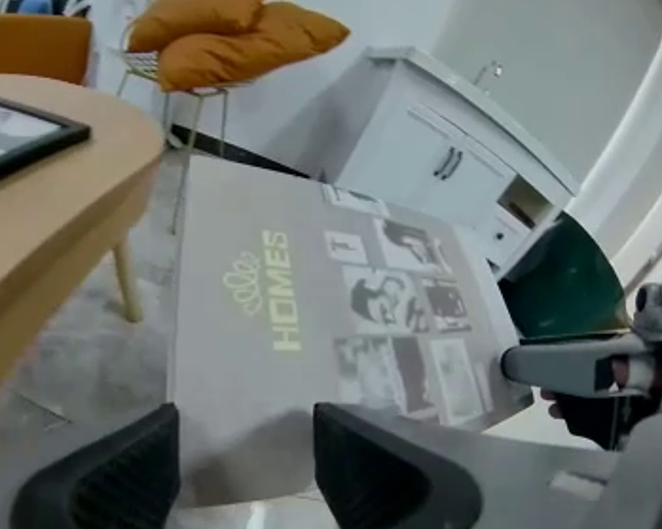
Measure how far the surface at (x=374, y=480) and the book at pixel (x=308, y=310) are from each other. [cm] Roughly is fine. It comes to 7 cm.
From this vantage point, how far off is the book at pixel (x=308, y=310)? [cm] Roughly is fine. Depth: 12 cm.
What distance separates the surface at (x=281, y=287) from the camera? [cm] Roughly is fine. Close to 12 cm.
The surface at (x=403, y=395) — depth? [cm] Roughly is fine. 13 cm.
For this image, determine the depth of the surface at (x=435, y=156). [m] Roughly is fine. I'd estimate 0.97 m.
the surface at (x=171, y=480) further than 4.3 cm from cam yes
